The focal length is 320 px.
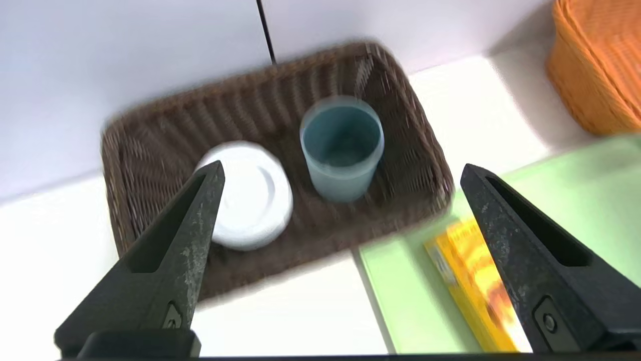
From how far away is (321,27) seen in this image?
318 millimetres

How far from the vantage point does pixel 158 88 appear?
12.78 inches

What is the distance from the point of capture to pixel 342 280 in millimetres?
363

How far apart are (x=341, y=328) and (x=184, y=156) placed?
0.895 ft

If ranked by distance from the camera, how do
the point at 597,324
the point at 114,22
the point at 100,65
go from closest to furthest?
the point at 597,324 < the point at 114,22 < the point at 100,65

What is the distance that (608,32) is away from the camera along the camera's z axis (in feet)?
1.431

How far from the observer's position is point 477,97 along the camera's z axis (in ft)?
1.413

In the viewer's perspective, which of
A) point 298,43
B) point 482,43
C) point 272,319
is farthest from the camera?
point 482,43

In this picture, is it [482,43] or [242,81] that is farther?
[482,43]

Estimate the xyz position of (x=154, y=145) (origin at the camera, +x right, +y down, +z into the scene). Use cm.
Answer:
(-18.2, -4.1, 35.4)

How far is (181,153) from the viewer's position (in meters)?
0.390

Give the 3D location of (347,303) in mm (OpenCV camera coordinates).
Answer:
(30, 133, 355)

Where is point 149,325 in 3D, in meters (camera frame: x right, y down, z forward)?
(-0.034, 0.029, 0.065)

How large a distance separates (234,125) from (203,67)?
3.15 inches

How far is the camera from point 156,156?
357 millimetres

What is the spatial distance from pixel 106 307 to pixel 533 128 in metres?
0.479

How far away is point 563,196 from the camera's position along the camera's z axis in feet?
1.247

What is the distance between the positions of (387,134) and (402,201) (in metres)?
0.076

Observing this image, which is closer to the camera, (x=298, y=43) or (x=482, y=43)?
(x=298, y=43)

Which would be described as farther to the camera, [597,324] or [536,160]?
[536,160]

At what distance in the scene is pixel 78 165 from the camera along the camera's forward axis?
1.315 ft

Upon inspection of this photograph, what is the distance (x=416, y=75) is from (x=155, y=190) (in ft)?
1.185

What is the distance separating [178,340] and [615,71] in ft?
1.895
